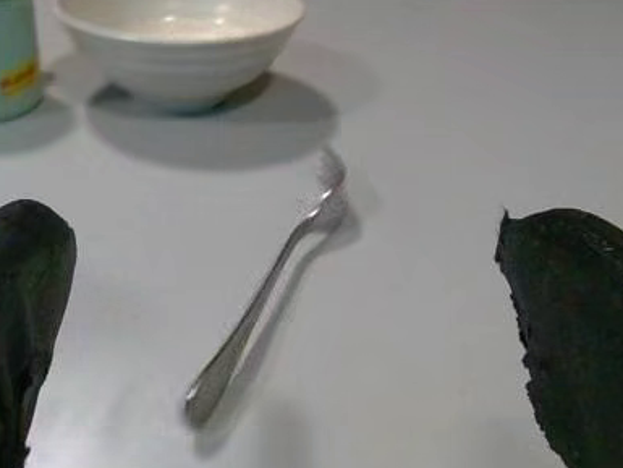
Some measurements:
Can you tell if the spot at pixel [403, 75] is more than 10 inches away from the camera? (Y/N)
Y.
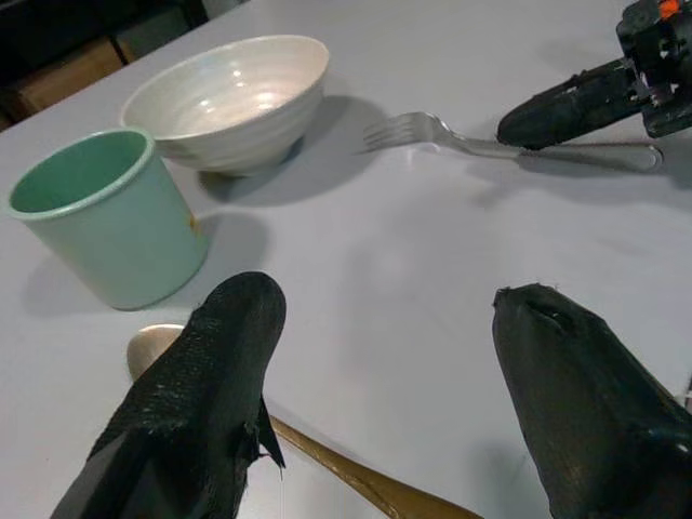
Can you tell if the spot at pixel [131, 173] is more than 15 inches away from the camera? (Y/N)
N.
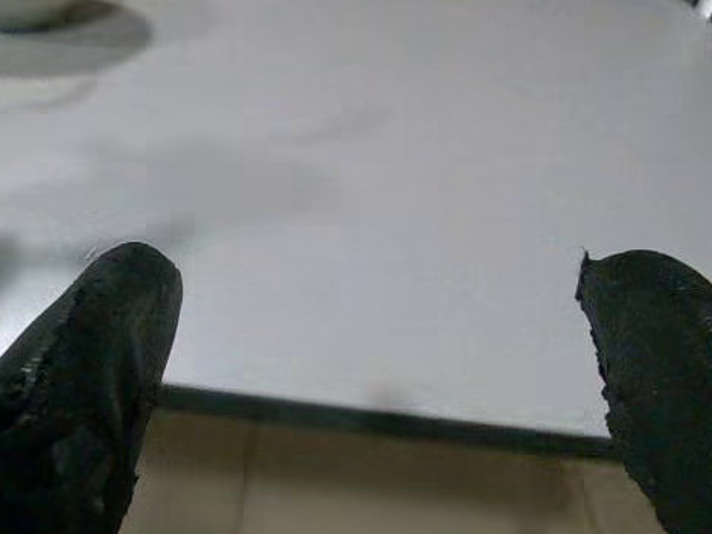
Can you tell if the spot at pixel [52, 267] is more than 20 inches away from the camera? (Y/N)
N.
